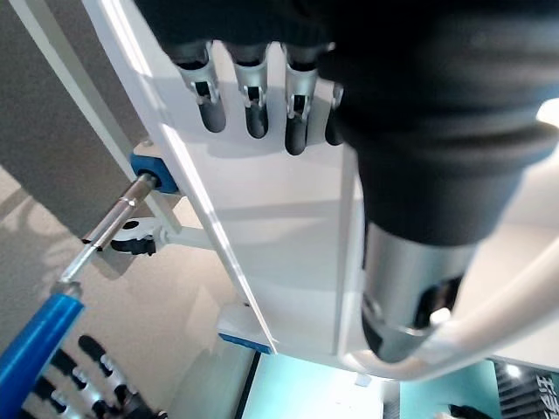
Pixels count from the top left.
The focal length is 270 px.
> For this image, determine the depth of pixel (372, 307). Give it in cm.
8.7 cm.
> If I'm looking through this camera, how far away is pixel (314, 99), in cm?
16.0 cm.
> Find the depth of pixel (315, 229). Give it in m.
0.250 m.
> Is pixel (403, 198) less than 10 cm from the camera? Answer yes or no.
Yes.
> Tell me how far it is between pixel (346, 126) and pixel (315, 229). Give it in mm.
188 mm.
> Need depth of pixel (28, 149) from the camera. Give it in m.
0.540 m.
